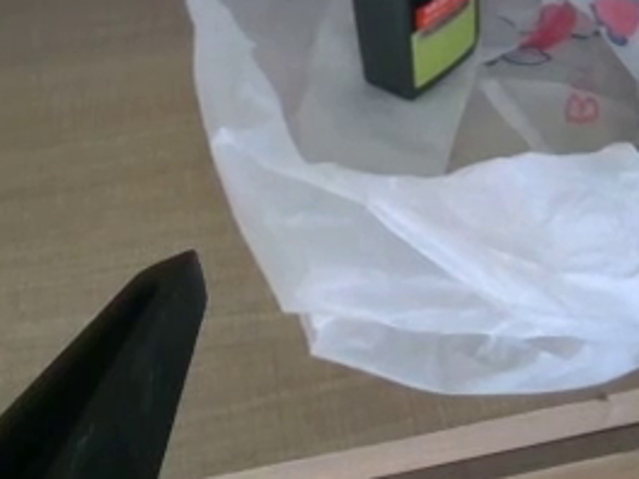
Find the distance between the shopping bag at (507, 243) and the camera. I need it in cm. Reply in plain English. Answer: Around 22.6 cm.
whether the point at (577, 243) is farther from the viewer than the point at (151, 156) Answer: no
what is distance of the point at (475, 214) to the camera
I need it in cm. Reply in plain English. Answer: 22.6 cm from the camera.
